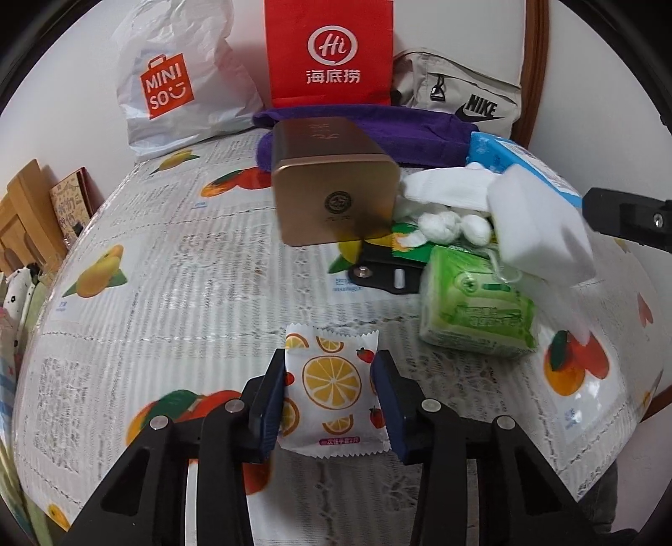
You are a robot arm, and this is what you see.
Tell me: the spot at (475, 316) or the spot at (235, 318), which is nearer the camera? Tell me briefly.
It's the spot at (475, 316).
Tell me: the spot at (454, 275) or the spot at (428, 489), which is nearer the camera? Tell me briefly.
It's the spot at (428, 489).
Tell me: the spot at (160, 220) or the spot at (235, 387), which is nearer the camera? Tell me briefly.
It's the spot at (235, 387).
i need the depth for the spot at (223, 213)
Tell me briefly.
Roughly 20.6 cm from the viewpoint.
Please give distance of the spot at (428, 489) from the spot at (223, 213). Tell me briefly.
roughly 23.1 cm
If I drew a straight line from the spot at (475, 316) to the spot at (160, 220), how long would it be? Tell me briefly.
Approximately 26.8 cm.
